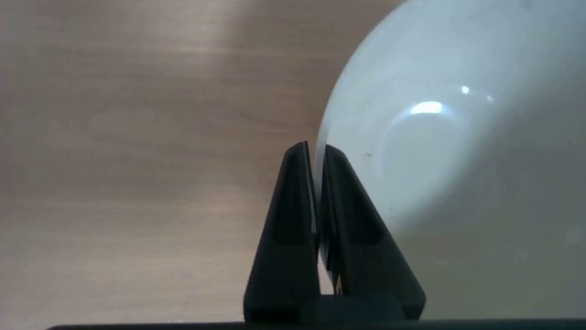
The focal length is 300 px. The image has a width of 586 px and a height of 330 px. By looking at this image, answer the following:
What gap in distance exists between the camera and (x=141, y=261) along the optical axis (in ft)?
0.53

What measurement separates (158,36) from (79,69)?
4.3 cm

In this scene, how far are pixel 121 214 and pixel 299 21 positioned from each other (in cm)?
14.0

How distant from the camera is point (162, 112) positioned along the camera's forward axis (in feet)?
0.51

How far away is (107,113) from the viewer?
15.3 cm

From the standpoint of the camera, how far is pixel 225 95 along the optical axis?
0.520 ft

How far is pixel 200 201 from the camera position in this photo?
0.16 m

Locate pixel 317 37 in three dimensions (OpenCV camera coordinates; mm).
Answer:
(13, -72, 162)

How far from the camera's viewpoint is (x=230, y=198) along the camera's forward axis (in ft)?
0.53

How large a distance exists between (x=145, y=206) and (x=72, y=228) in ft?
0.13

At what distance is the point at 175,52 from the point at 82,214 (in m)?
0.10

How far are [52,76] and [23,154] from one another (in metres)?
0.04

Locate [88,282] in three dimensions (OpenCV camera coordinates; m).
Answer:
(-0.109, 0.061, 0.158)

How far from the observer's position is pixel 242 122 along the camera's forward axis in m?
0.16

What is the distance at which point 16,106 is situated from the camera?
0.488ft

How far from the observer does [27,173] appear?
0.15 meters

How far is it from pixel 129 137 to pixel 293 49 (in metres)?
0.10

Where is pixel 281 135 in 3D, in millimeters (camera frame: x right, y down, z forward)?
(-6, -18, 162)
